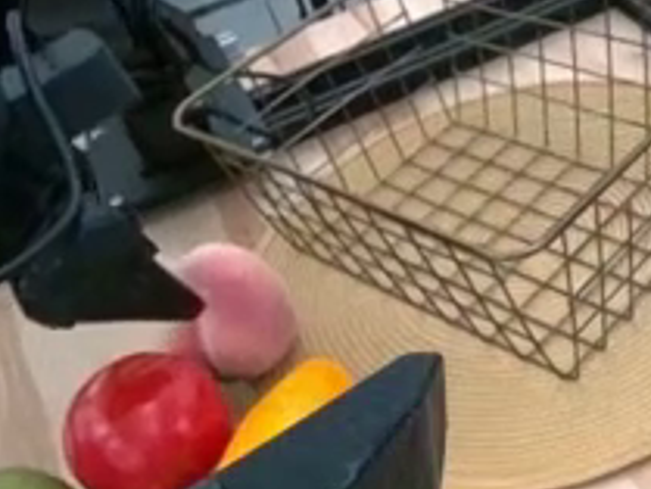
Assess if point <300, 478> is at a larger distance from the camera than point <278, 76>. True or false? False.
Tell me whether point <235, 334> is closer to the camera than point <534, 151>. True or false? True.
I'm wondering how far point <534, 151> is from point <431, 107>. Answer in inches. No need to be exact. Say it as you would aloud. Five inches.
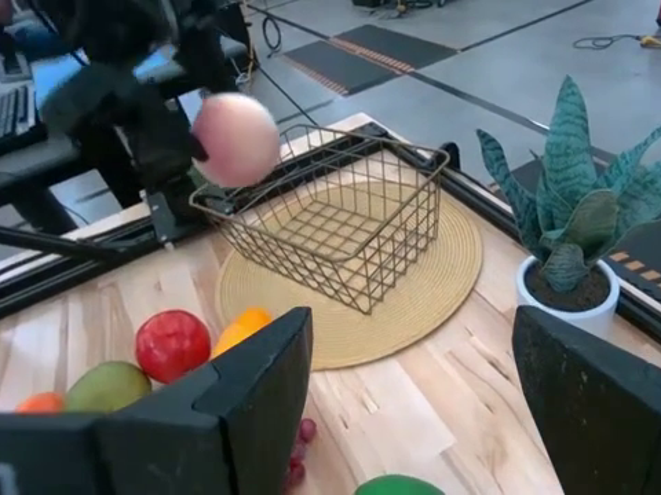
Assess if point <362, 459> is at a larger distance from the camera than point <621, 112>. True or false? False.
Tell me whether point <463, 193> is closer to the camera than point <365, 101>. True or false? True.
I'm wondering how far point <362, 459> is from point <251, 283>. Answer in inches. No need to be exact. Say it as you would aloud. Twelve inches.
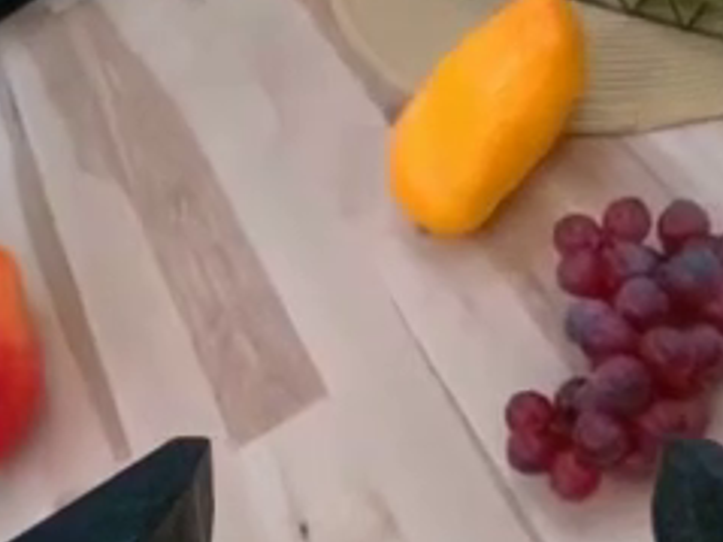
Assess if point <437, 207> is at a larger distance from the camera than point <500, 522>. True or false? True.
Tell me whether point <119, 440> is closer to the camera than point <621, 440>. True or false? False.
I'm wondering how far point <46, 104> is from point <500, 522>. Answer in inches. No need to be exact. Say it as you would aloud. Sixteen inches.
